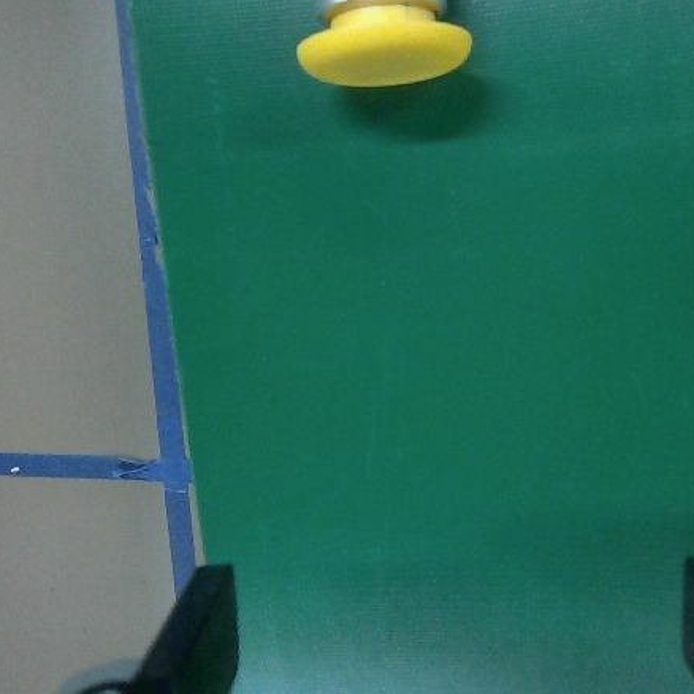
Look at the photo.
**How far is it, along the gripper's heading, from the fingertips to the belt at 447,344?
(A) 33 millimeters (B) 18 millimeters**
(A) 33 millimeters

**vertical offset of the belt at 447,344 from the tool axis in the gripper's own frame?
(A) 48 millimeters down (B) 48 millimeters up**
(B) 48 millimeters up

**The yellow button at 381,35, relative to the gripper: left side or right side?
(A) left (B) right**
(A) left

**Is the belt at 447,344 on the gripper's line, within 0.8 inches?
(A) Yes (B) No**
(B) No

